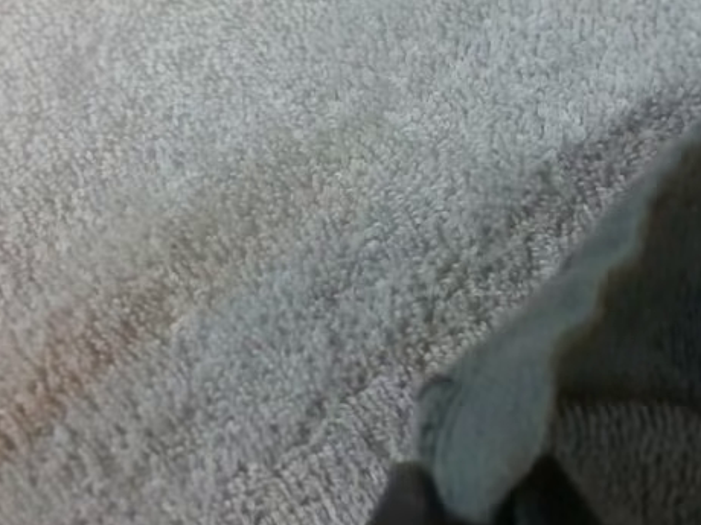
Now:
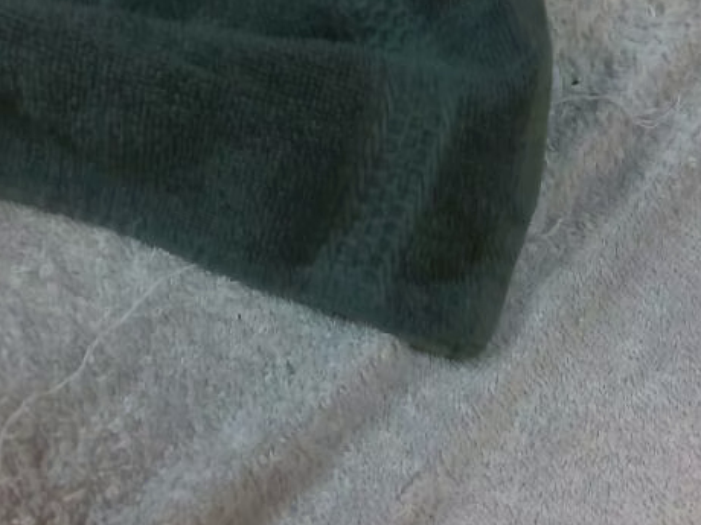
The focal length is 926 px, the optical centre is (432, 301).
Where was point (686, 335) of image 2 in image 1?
out of view
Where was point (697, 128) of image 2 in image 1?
out of view
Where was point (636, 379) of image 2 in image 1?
out of view
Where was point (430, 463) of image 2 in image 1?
out of view
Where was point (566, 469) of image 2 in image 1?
out of view
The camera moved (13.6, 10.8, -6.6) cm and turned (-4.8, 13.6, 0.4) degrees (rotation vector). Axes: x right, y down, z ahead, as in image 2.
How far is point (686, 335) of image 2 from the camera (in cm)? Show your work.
In image 1: out of view, so can't triangulate
Depth ≈ 32.2 cm
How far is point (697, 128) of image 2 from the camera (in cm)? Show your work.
In image 1: out of view, so can't triangulate
Depth ≈ 33.9 cm
